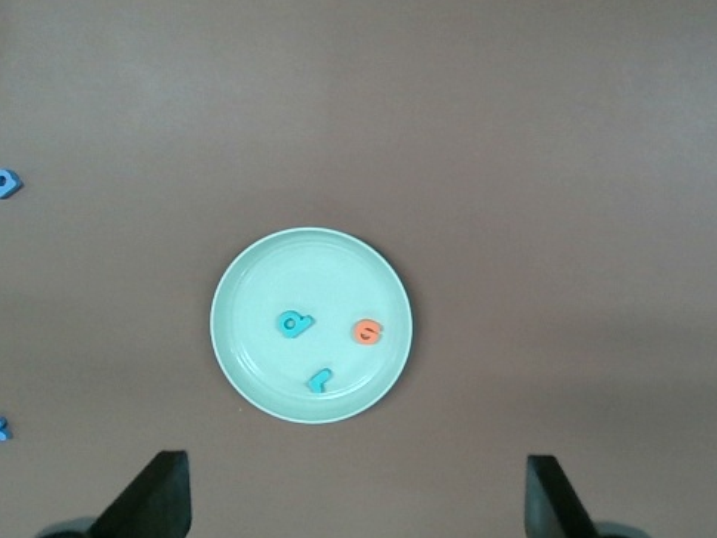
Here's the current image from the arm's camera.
How far apart sideways are the gripper tips and the plate at [311, 309], and in what direction? I need it in centimetres. 7.6 centimeters left
Camera distance of the plate at [311, 309]? I need it in centimetres. ~58.0 centimeters
